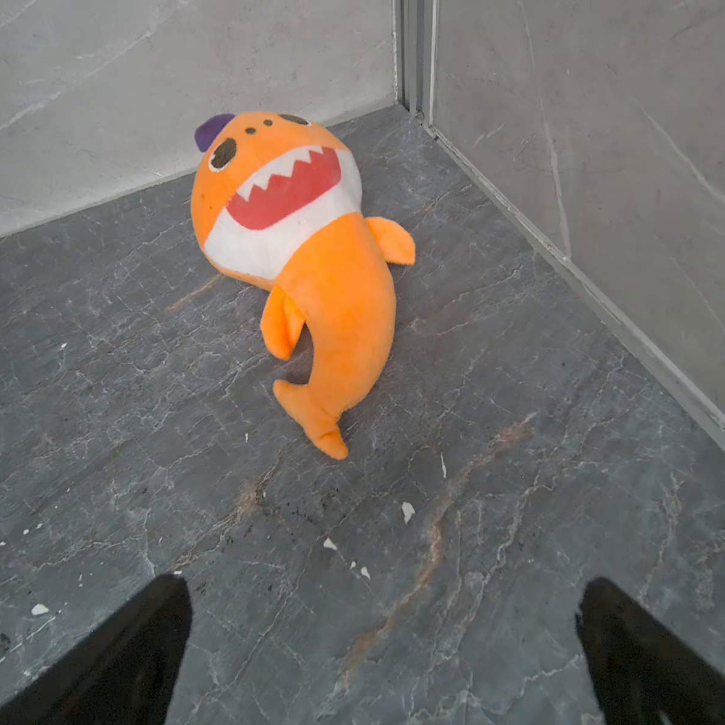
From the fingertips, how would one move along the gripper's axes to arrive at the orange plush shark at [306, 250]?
Relative to the jaws and in their own frame, the orange plush shark is 1.8 in to the left, 1.2 in up and 7.6 in forward.
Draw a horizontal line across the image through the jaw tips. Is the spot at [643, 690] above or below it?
The spot at [643, 690] appears below the jaw tips in the image.
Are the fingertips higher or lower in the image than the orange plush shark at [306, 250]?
The fingertips are lower in the image.
